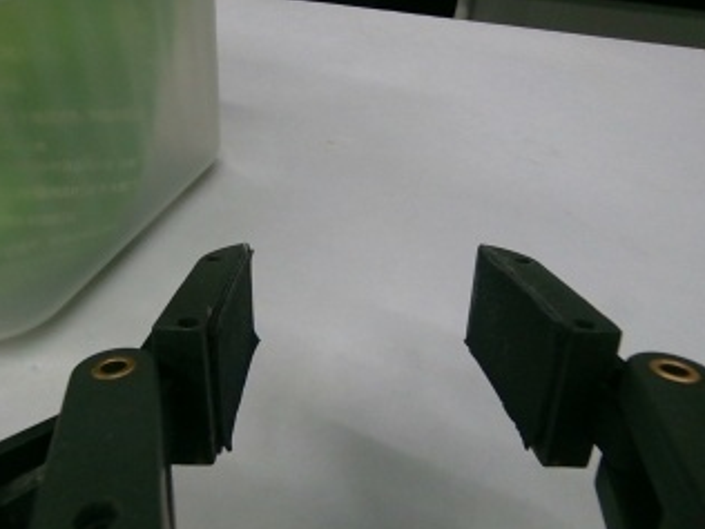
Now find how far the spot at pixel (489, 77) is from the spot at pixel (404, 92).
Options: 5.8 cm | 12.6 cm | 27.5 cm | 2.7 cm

5.8 cm

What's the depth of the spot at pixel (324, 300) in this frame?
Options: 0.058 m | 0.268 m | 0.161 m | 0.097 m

0.161 m

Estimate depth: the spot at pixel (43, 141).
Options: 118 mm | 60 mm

118 mm

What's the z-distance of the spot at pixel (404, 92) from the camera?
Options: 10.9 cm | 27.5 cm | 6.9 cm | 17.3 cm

27.5 cm

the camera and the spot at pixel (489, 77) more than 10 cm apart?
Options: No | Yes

Yes

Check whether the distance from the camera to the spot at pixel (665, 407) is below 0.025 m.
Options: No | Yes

No

